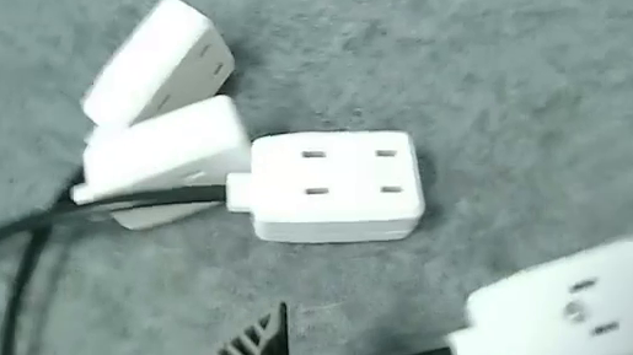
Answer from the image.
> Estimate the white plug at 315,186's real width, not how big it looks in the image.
3.4 cm
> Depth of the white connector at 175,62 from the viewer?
18.4 cm
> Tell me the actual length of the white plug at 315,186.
5.8 cm
